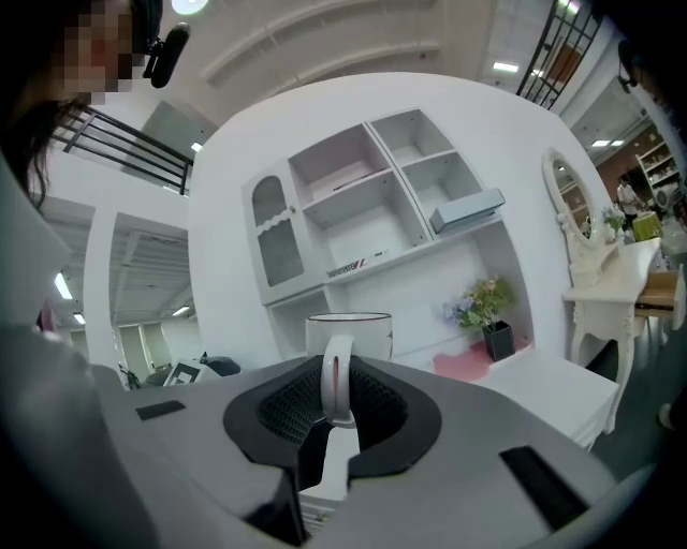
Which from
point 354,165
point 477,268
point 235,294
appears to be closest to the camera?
point 477,268

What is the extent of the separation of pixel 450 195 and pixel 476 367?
0.78 metres

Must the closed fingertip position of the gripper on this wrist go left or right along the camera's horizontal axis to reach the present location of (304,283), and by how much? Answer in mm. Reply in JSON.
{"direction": "left", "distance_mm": 134}

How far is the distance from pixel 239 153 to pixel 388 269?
1653 millimetres

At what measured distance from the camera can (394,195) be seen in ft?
2.22

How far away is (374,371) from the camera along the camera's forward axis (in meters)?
0.08

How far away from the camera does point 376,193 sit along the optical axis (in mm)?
672

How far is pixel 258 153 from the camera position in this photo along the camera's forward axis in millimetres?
1073

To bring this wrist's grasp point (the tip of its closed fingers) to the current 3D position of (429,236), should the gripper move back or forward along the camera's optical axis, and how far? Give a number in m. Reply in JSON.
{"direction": "forward", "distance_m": 0.392}

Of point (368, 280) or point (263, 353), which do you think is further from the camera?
point (263, 353)

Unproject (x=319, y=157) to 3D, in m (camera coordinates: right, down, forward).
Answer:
(-0.118, -0.606, 0.728)

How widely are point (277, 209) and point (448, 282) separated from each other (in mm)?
846

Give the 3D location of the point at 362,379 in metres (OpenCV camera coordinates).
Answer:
(0.012, 0.061, 0.085)

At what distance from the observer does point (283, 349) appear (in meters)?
0.63

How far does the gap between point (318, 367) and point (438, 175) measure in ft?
2.89

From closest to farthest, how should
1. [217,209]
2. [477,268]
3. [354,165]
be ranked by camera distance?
[477,268] → [354,165] → [217,209]

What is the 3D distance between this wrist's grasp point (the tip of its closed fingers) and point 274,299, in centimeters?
58.7

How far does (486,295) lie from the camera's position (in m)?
0.52

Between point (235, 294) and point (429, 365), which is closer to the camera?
point (429, 365)

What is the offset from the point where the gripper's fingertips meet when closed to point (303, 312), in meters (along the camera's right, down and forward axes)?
(-0.205, 0.156, 0.749)

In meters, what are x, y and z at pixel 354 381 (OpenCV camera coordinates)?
(0.008, 0.067, 0.091)

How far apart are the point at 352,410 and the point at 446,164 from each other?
2.808ft

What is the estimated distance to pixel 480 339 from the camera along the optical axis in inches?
23.77

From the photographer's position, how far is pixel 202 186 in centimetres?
130.4

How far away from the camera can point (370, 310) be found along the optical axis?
776mm

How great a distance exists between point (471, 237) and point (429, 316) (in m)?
0.44

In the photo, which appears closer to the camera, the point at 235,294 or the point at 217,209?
the point at 235,294
